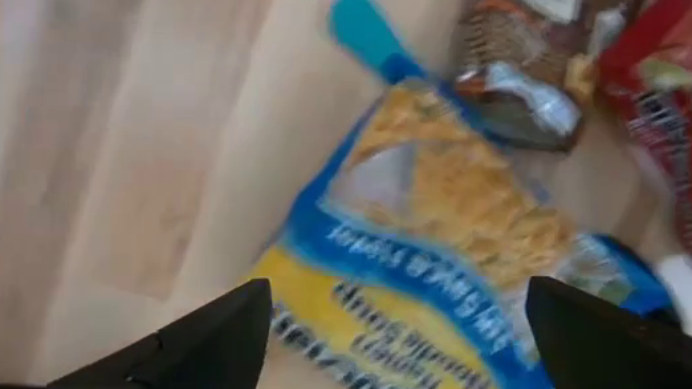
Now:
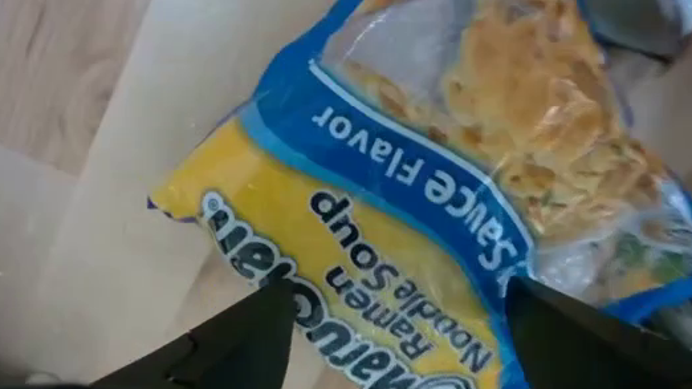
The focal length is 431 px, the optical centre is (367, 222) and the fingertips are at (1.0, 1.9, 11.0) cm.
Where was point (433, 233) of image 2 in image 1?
[419, 297]
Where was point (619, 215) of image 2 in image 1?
[555, 261]
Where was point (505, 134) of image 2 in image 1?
[453, 223]
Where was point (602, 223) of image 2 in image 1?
[544, 268]
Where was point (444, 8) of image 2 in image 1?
[396, 155]
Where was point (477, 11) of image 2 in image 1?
[418, 153]
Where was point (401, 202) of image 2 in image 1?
[392, 280]
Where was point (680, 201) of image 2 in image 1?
[594, 243]
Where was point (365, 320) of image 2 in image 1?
[385, 370]
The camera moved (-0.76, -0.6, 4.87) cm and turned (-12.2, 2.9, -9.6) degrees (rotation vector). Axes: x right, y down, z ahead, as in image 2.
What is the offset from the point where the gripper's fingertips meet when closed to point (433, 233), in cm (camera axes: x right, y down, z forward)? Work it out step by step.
Same point in image 1: (419, 297)
Lens distortion: small
With the camera's turn undone = (419, 297) rotated by (12.2, -2.9, 9.6) degrees = (391, 210)
Disparity in x = 391 - 433 = -42 px
Pixels from centre = 391 - 367 = 24 px
Depth = (focal length * move right - pixels from centre * move ahead) / disparity = (431 * (-0.76) - 24 * 4.87) / (-42) = (-327.56 - 116.88) / (-42) = -444.44 / (-42) = 10.6 cm
Right of the camera = (x - centre x) * depth / focal length = (433 - 367) * 10.6 / 431 = 1.6 cm
Down from the camera = (y - centre y) * depth / focal length = (233 - 222) * 10.6 / 431 = 0.3 cm
From the fingertips = (right, down, depth) - fingertips = (1.6, 0.3, 10.6) - (1.0, 1.9, 11.0) = (0.6, -1.6, -0.4) cm
Between the fingers? maybe
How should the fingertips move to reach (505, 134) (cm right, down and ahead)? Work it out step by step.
Same point in image 1: (453, 223)
Lens distortion: small
With the camera's turn undone = (453, 223) rotated by (12.2, -2.9, 9.6) degrees = (438, 144)
Disparity in x = 438 - 505 = -67 px
Pixels from centre = 438 - 367 = 71 px
Depth = (focal length * move right - pixels from centre * move ahead) / disparity = (431 * (-0.76) - 71 * 4.87) / (-67) = (-327.56 - 345.77) / (-67) = -673.33 / (-67) = 10.0 cm
Right of the camera = (x - centre x) * depth / focal length = (505 - 367) * 10.0 / 431 = 3.2 cm
Down from the camera = (y - centre y) * depth / focal length = (134 - 222) * 10.0 / 431 = -2.0 cm
From the fingertips = (right, down, depth) - fingertips = (3.2, -2.0, 10.0) - (1.0, 1.9, 11.0) = (2.2, -3.9, -1.0) cm
Between the fingers? no
